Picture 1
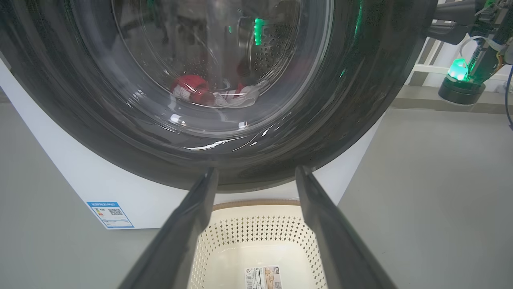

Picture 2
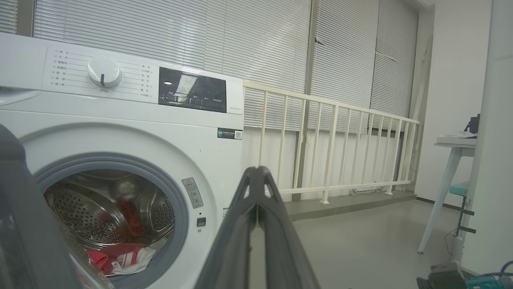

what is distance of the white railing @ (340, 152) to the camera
About 2.044 meters.
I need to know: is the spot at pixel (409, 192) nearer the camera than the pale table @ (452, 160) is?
No.
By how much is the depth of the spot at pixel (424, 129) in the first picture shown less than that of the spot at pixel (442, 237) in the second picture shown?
0.431 meters.
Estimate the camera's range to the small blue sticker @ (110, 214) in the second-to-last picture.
About 0.464 meters.
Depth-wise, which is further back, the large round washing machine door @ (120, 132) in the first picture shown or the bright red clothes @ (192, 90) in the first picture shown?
The bright red clothes.
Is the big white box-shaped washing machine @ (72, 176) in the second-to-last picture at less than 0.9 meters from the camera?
Yes.
